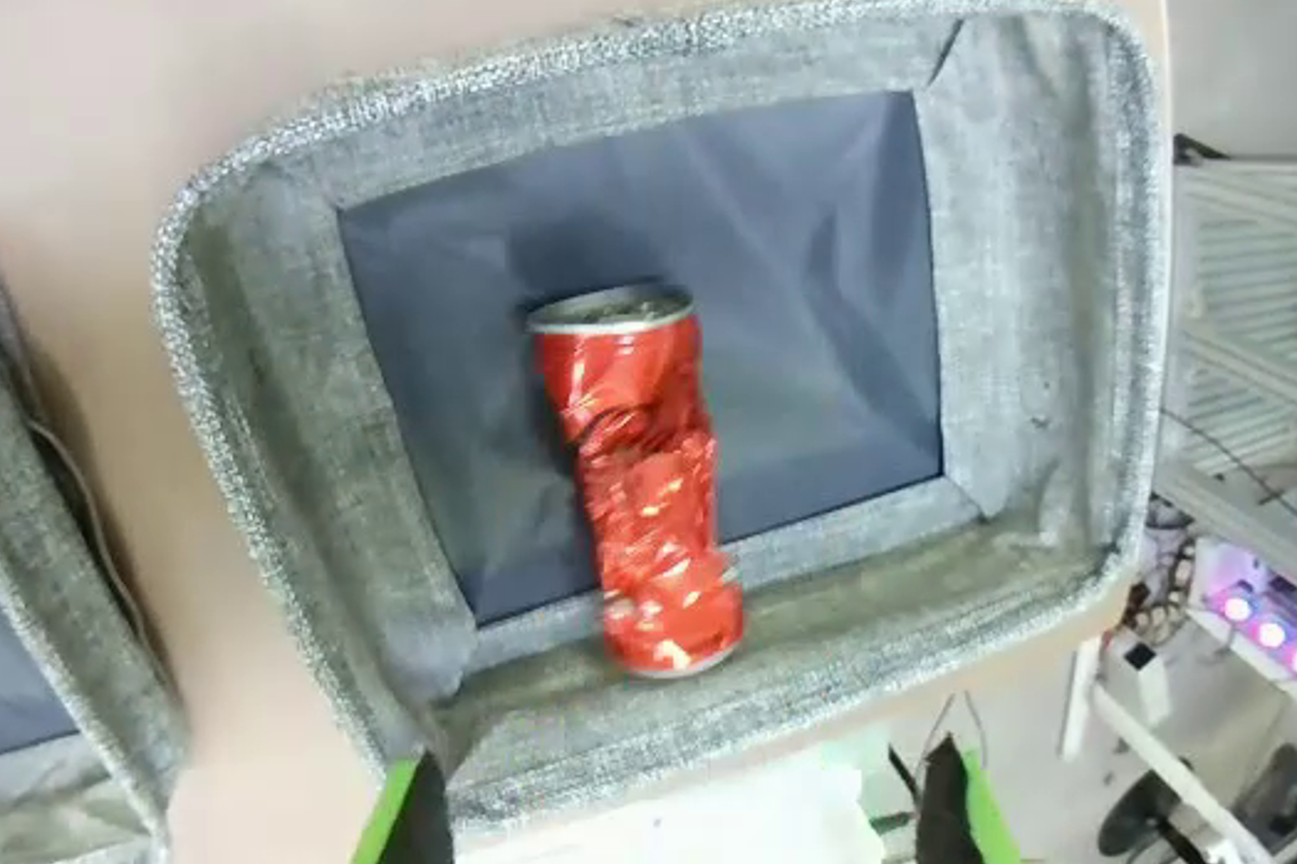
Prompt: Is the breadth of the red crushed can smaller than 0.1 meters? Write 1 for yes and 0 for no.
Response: 1

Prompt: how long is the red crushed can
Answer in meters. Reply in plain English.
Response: I'd say 0.128 meters.

